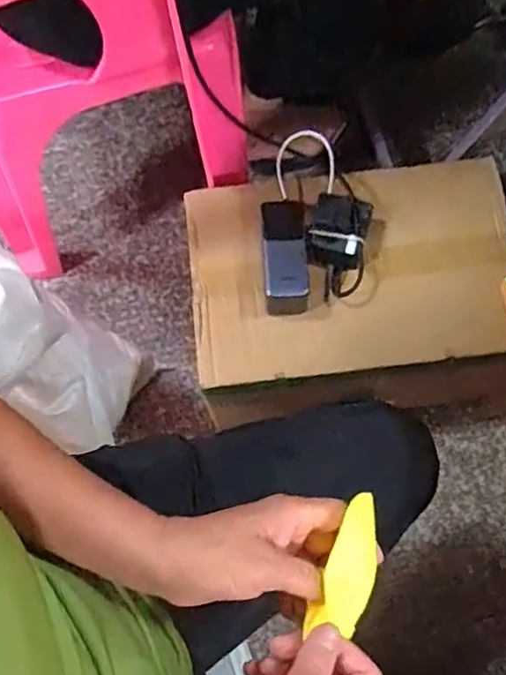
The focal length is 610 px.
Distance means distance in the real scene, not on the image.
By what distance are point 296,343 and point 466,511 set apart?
1.177 ft

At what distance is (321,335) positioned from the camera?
2.539ft

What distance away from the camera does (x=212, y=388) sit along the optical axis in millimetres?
755

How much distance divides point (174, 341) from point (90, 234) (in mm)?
240

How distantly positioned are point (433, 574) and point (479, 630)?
0.099m

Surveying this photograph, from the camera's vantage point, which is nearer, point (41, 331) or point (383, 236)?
point (41, 331)

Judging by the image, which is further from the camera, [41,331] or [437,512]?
[437,512]

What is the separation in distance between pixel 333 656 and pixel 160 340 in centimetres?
72.4

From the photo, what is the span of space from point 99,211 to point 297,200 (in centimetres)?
42.4

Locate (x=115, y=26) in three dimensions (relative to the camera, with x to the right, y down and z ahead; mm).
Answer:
(-135, -295, 699)

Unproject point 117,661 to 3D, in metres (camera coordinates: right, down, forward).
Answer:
(-0.075, 0.178, 0.306)

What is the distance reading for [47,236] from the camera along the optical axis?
3.384 feet

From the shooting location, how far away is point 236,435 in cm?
75.7

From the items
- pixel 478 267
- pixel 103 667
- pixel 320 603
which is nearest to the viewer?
pixel 103 667

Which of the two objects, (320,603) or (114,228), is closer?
(320,603)

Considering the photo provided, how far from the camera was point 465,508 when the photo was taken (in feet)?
2.751

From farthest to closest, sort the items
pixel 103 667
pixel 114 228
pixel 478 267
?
1. pixel 114 228
2. pixel 478 267
3. pixel 103 667

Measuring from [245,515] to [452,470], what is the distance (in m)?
0.626

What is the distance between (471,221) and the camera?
2.715ft

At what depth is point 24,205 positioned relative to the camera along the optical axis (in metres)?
0.971

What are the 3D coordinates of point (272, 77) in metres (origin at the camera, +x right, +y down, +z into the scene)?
(0.031, -0.339, 0.936)

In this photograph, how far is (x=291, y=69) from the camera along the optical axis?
0.929 m

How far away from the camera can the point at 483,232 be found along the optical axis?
819 millimetres
